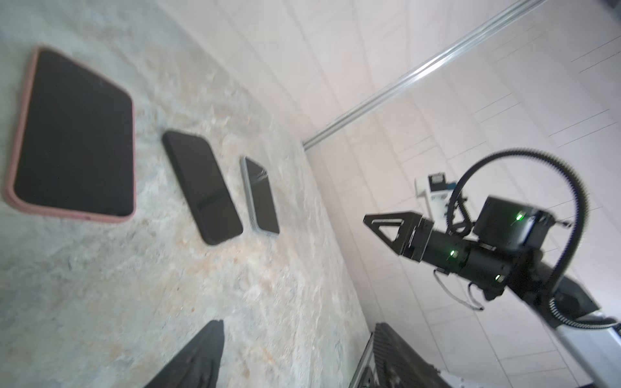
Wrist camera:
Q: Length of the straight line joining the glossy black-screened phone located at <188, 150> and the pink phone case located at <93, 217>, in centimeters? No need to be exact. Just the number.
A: 15
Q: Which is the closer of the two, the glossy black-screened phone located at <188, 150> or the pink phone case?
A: pink phone case
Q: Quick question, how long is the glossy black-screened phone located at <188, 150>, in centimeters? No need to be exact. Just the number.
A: 15
